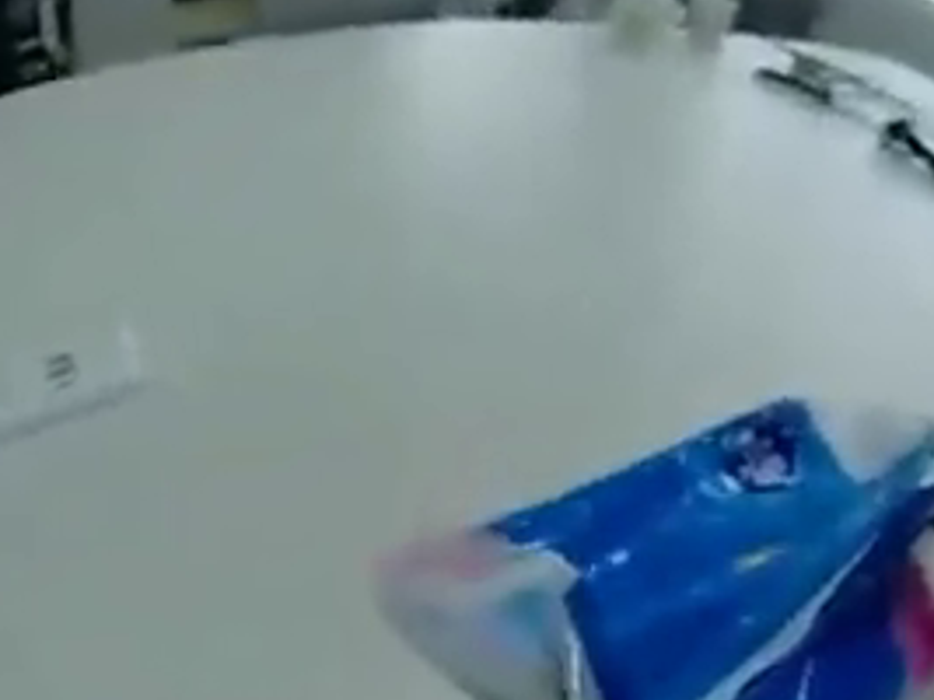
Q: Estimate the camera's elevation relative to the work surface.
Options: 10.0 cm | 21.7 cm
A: 21.7 cm
